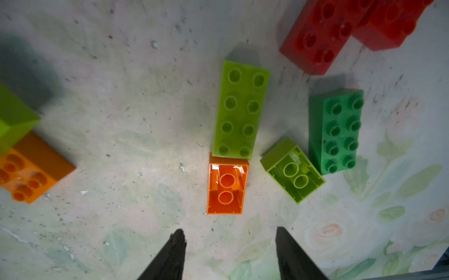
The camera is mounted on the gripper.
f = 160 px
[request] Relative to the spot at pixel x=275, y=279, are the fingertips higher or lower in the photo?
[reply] Higher.
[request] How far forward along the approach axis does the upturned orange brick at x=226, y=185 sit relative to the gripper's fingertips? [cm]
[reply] Approx. 4.1cm.
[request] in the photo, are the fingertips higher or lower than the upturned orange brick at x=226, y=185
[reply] Lower.
